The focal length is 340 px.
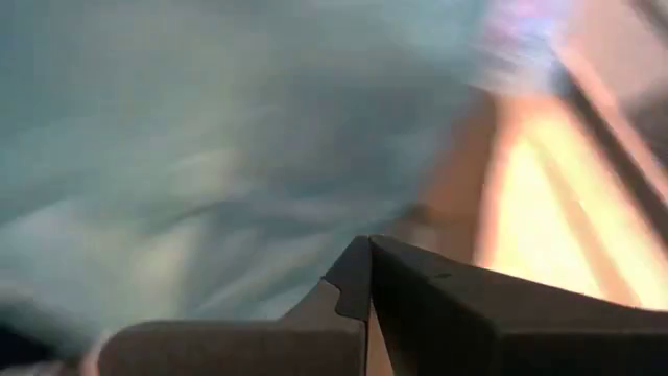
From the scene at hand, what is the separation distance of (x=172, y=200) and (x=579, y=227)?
0.45m

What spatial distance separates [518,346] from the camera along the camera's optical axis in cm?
3.4

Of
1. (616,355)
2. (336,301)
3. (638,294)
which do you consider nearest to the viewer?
(616,355)

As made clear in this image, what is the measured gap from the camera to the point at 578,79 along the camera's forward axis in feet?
1.42

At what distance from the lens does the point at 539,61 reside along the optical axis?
42.9 centimetres

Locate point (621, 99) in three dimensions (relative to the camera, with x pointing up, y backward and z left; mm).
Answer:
(115, -426, -365)

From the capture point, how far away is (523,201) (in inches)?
16.21

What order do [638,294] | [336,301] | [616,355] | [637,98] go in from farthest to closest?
[637,98], [638,294], [336,301], [616,355]

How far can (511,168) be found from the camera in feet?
1.40

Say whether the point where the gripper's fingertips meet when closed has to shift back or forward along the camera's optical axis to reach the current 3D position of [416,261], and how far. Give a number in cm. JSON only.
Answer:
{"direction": "back", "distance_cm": 3.1}

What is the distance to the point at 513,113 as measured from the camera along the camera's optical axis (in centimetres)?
44.6

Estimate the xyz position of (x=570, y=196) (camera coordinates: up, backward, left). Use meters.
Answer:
(-0.009, -0.404, -0.283)

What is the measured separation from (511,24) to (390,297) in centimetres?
45.9

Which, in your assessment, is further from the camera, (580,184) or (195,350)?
(580,184)

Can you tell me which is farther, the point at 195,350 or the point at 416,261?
the point at 416,261

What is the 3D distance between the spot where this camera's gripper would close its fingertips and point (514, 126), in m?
0.41

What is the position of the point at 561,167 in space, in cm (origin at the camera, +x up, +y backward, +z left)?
(2.7, -41.5, -28.0)

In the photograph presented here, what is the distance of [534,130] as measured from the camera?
1.426ft

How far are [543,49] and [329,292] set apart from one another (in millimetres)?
487

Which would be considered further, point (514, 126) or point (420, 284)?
point (514, 126)

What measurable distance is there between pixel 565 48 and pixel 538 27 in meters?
0.07

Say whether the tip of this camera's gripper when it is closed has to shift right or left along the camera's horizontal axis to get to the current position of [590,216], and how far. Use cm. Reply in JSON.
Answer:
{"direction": "right", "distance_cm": 28.9}

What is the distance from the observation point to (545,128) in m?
0.43

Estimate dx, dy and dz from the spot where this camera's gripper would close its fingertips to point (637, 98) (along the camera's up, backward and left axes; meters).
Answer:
(0.134, -0.315, -0.372)

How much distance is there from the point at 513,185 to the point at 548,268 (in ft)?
0.34

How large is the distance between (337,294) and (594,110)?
490 mm

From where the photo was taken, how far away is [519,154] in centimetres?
42.9
